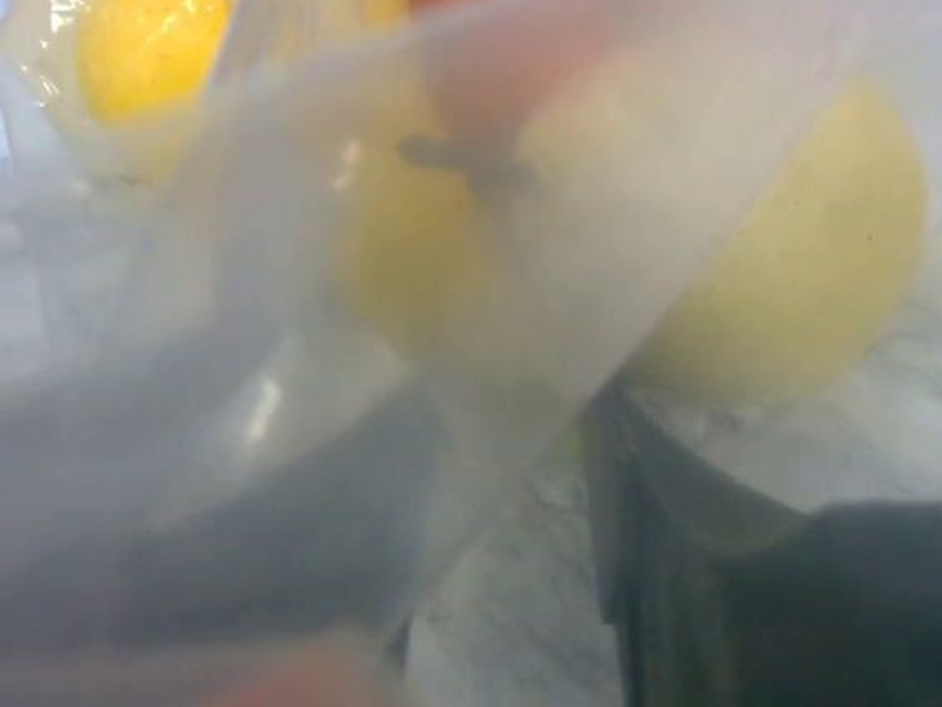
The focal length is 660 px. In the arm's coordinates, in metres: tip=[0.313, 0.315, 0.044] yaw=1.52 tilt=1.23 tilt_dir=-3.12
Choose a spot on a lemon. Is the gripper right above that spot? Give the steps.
Lemon: at (791, 299)
Where the gripper would land: (515, 398)
Gap right in the image: about 0.062 m
Gap up in the image: about 0.015 m
Image right, in the arm's axes = (cos(yaw), sin(yaw)) = (cos(1.52), sin(1.52)) = (0.051, 0.999)
Image up, in the arm's axes = (-sin(yaw), cos(yaw)) = (-0.999, 0.051)
Move = gap right * image right + gap up * image up = 0.062 * (0.051, 0.999) + 0.015 * (-0.999, 0.051) = (-0.012, 0.063) m
Target = tip + move = (0.313, 0.315) + (-0.012, 0.063) = (0.301, 0.378) m
Distance to move = sqrt((-0.012)^2 + 0.063^2) = 0.064 m
Lined up (within 0.02 m)? 0.064 >= 0.02, so no
